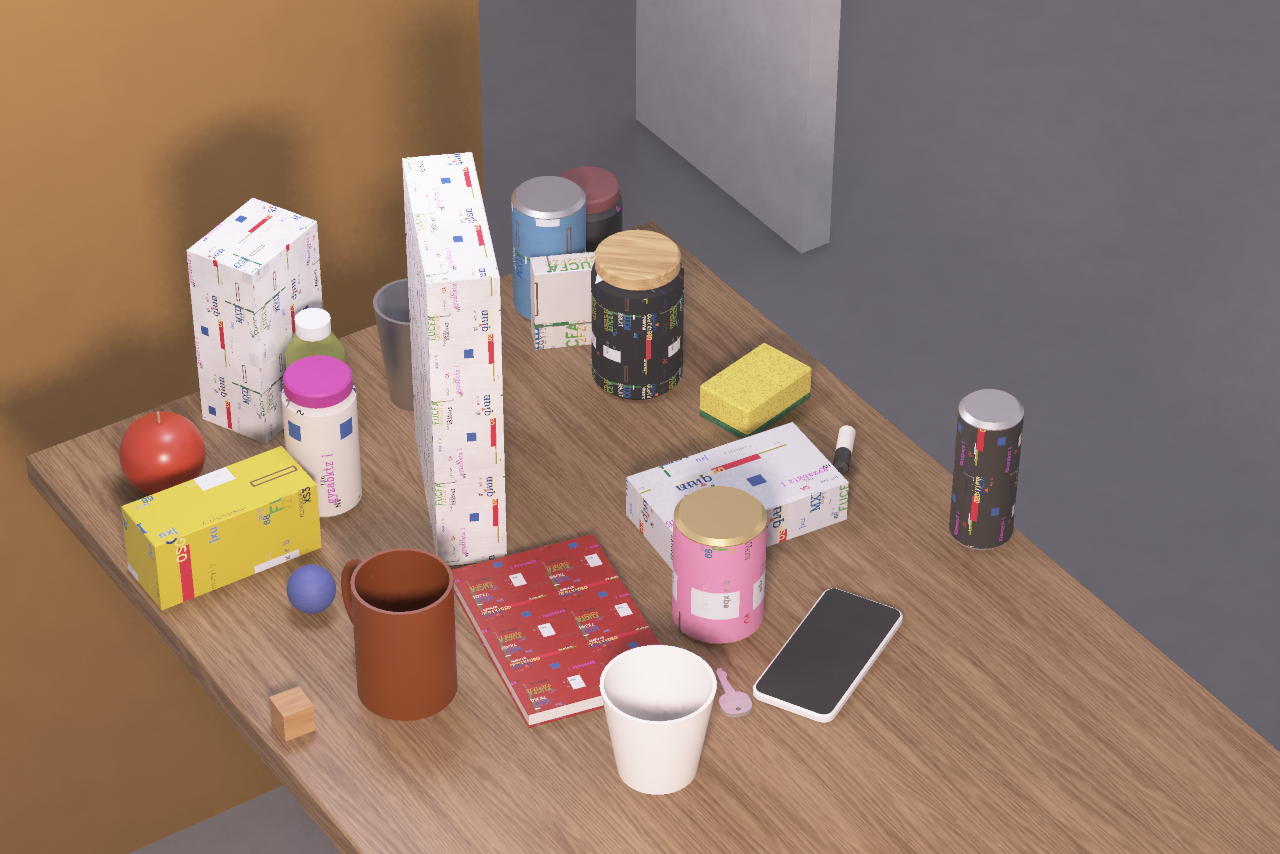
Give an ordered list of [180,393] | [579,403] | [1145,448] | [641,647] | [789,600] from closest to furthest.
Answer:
[641,647], [789,600], [579,403], [180,393], [1145,448]

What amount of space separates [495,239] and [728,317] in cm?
161.8

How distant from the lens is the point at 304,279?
9.348 ft

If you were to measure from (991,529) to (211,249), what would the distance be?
2.260ft

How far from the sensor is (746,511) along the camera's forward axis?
2.643m

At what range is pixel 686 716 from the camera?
2492 millimetres

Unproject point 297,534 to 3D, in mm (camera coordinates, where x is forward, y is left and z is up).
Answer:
(2752, 281, -88)

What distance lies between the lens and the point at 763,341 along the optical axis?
3.005m

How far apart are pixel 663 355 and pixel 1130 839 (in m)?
0.643

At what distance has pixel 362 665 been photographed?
259.8 centimetres

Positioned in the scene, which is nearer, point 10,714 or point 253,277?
point 253,277

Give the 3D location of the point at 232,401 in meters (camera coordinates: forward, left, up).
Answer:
(2.876, 0.350, 0.022)

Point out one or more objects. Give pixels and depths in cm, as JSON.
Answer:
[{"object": "jar", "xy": [637, 314], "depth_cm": 287.2}, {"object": "box", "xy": [250, 312], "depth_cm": 280.0}]

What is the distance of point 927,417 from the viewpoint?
14.138ft

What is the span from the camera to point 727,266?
4.572m

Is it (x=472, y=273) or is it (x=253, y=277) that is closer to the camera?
(x=472, y=273)

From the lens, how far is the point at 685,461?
2802 millimetres

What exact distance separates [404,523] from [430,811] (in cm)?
34.3
